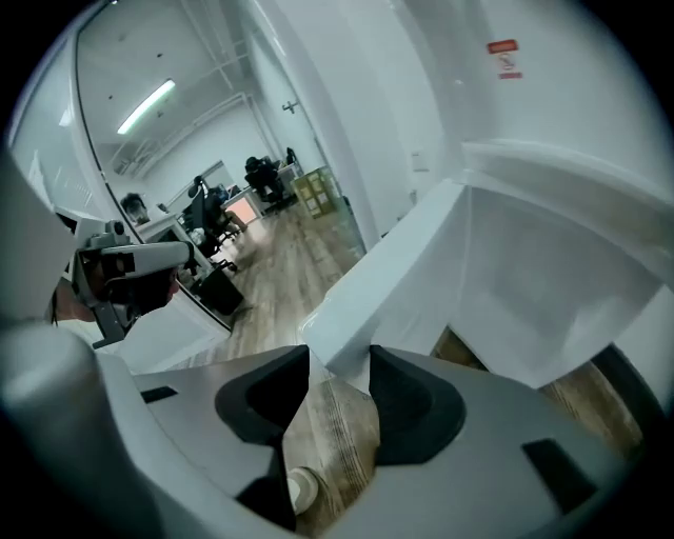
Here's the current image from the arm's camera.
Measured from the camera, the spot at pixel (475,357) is 12 inches away.
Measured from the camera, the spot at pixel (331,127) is 18 inches away.
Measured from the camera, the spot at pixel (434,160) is 17 inches away.
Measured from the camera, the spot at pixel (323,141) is 19 inches away.
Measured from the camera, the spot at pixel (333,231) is 49 inches away.
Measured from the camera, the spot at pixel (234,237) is 123 inches away.
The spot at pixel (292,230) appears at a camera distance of 68 inches.
